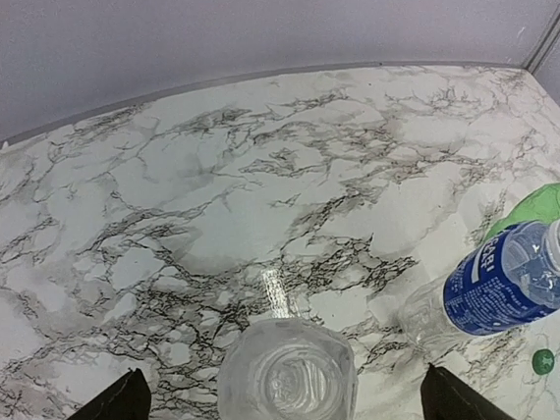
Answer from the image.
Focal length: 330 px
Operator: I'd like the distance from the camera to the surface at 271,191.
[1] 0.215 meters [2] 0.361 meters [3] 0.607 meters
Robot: 2
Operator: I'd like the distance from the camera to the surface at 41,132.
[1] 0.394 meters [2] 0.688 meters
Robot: 1
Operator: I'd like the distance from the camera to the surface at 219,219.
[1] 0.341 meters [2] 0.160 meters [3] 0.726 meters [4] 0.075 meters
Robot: 1
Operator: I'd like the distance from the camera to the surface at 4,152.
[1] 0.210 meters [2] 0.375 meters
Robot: 2
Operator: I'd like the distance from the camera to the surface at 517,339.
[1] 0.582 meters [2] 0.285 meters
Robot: 2
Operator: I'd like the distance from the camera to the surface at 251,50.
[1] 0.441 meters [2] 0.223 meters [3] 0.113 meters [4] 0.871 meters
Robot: 1
